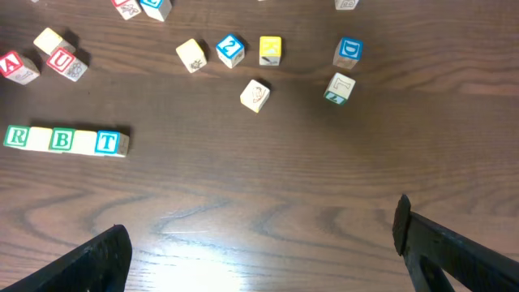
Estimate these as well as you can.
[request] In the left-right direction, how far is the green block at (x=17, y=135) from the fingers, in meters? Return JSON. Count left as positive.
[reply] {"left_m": 0.32}
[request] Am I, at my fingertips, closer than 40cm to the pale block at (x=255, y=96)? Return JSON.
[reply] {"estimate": true}
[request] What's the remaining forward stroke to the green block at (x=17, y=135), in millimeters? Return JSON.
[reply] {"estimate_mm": 247}
